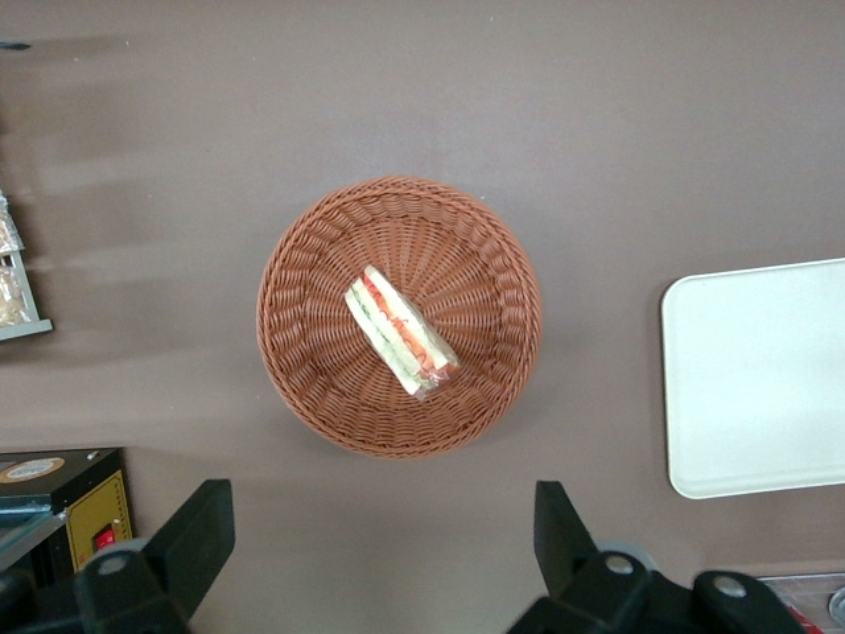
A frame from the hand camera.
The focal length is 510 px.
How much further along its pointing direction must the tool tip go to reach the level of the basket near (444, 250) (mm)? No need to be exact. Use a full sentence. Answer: The forward distance from the fingertips along the approach axis to the basket is 407 millimeters.
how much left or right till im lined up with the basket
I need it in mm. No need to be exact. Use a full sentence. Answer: For the fingers to line up with the basket, the hand should shift 34 millimeters right.
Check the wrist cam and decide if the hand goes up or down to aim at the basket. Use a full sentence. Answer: To line up on the basket, the camera view shows the gripper should go up.
